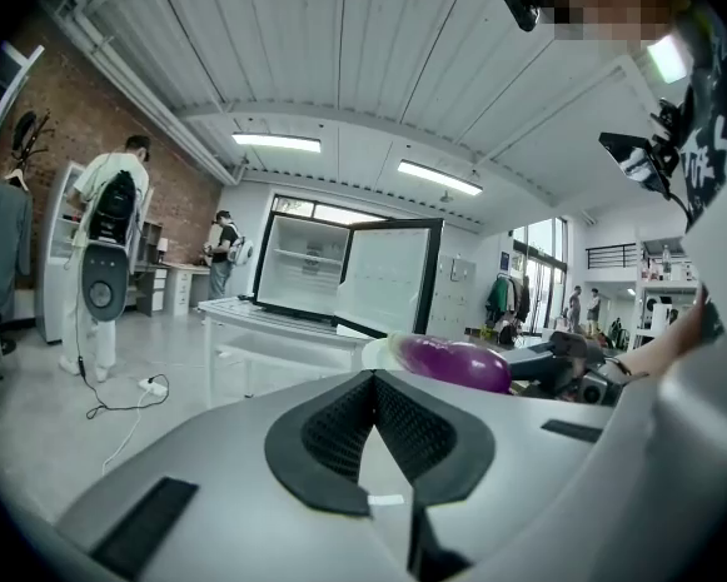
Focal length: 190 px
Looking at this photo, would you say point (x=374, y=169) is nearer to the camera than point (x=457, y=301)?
Yep
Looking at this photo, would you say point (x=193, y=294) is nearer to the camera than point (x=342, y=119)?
Nope
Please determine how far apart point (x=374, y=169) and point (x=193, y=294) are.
3.88 m
